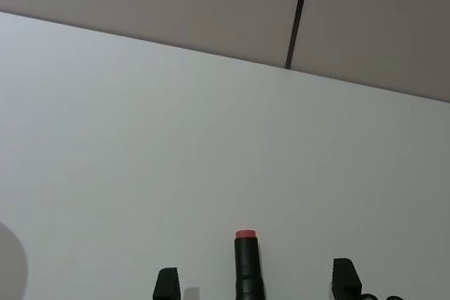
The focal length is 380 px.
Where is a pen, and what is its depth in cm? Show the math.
Pixel: (247, 289)
Edges: (236, 293), (263, 290)
Size in the image = √((263 - 236)² + (293 - 290)²) = 27 px
Physical size ≈ 1.5 cm
Distance from the camera = focal length × physical size / size in the image = 380 × 1.5 / 27 = 21.1 cm
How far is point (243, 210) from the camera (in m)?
0.26
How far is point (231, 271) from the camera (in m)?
0.23
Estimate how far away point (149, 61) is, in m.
0.33
